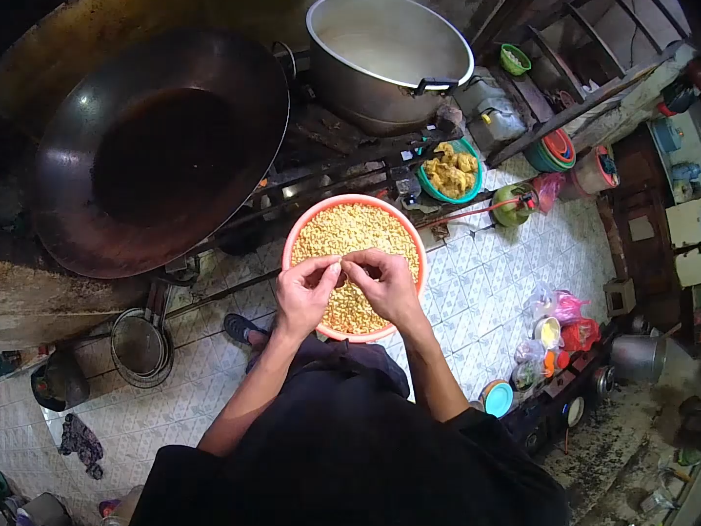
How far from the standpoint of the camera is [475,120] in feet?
5.587

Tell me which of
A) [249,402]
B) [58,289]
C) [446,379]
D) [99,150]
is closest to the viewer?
[249,402]

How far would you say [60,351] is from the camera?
3.480 feet

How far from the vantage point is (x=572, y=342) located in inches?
64.14

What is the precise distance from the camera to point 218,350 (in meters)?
1.387

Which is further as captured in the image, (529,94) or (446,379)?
(529,94)

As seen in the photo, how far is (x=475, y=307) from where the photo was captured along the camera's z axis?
171.2 centimetres

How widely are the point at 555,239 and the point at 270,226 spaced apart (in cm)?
201.9

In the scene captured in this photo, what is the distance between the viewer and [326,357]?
0.540 metres

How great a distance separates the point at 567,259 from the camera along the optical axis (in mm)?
1907

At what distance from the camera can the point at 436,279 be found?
1700 mm

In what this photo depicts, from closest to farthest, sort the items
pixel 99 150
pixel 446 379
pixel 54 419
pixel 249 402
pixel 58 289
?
pixel 249 402 < pixel 446 379 < pixel 58 289 < pixel 99 150 < pixel 54 419

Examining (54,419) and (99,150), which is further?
(54,419)

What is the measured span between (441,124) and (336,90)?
0.393 m

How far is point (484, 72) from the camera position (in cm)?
151.4

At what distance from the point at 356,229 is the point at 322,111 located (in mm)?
417

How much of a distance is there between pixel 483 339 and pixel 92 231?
78.39 inches

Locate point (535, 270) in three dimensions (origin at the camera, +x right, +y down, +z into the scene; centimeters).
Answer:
(130.9, 3.3, 183.1)

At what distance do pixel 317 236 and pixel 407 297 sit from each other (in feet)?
1.372

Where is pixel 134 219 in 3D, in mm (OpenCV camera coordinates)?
(-670, -148, 766)

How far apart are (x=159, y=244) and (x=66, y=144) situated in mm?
636

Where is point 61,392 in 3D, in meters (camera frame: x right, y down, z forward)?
(-1.500, 0.686, 0.921)

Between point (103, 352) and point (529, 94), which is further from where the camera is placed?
point (529, 94)
